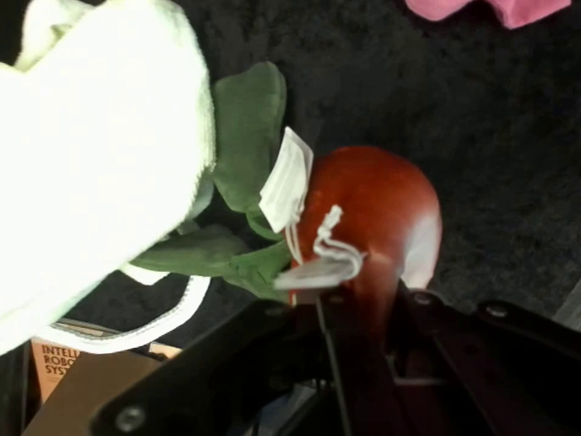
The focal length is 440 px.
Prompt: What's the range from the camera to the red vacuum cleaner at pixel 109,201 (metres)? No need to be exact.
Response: The camera can't see the red vacuum cleaner from here.

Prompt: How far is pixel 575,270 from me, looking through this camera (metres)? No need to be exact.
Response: Estimated at 0.29 metres.

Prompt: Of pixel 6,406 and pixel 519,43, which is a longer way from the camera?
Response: Pixel 6,406 is the more distant one.

